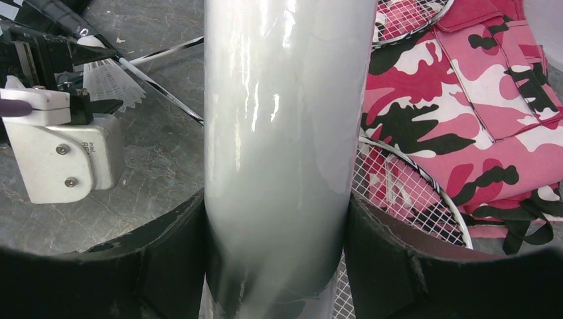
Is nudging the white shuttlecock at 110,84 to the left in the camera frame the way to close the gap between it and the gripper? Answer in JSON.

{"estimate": "no"}

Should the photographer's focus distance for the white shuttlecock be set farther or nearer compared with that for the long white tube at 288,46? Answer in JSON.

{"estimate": "farther"}

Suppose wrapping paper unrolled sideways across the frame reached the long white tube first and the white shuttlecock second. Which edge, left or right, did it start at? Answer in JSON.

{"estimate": "right"}

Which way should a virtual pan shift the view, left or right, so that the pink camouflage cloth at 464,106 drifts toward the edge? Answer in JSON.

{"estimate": "left"}

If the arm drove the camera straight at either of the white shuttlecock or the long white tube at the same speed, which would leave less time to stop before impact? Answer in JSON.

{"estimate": "the long white tube"}

